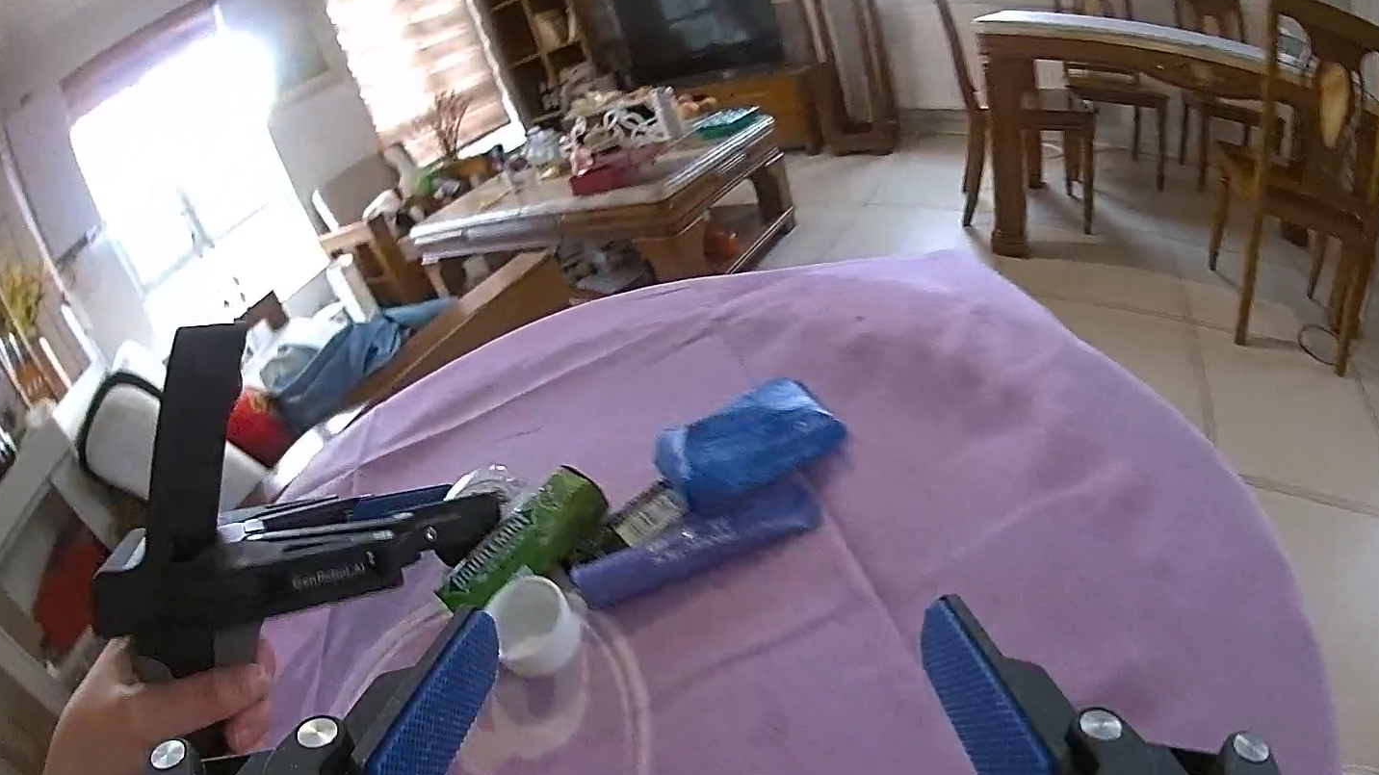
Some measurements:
How long is the blue wrapper near 741,448 in reality (centimetres)? -> It's 7.0 cm long.
Estimate the camera's range to the blue wrapper near 741,448. [centimetres] -> Roughly 23.9 cm.
Quick one: depth of the white cup (centimetres)? -> It's 21.4 cm away.
